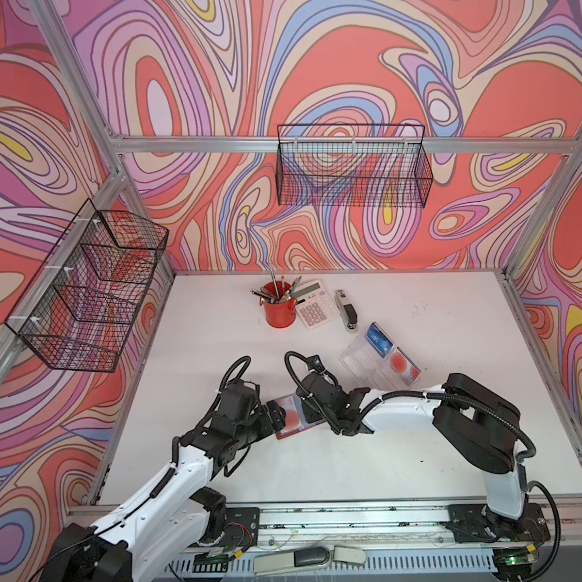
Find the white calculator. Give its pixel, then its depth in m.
(319, 309), 1.114 m
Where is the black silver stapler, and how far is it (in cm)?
(349, 315), 105.5 cm
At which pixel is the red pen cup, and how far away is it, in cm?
(279, 301), 98.9 cm
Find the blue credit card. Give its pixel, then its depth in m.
(376, 337), 0.955 m
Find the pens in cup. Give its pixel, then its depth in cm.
(278, 295), 105.6 cm
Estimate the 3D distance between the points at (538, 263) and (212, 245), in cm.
106.6
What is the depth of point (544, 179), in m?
1.03
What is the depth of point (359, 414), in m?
0.65
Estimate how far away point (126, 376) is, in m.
1.00
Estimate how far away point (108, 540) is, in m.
0.42
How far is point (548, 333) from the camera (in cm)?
107.5
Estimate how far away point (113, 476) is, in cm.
83.6
